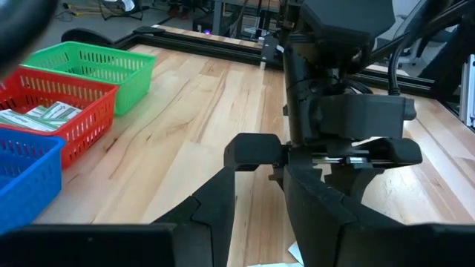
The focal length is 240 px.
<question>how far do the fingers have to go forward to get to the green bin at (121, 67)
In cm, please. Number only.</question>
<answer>31.3</answer>
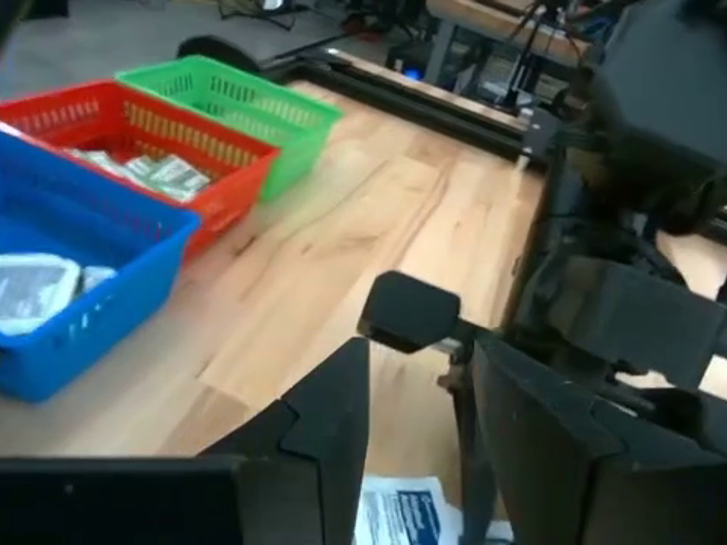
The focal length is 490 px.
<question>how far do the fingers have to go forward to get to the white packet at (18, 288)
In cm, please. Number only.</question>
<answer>13.2</answer>
